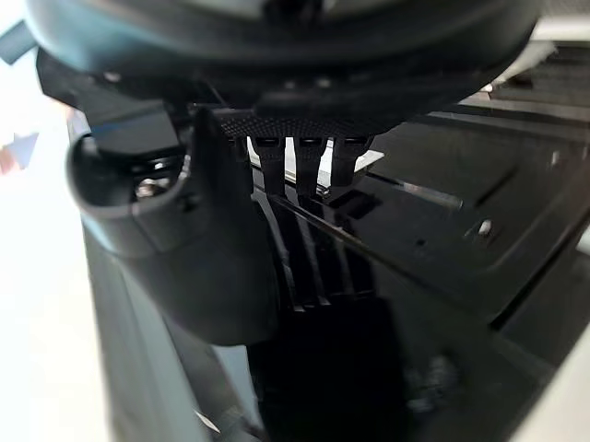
**Question:** Find the distance between point (194, 335) and the camera.
**Answer:** It's about 7.1 cm away.

**Question:** What's the camera depth reading for point (440, 393)?
**Answer:** Close to 7.6 cm.

**Question:** i need the depth for point (500, 220)
**Answer:** Close to 12.0 cm.

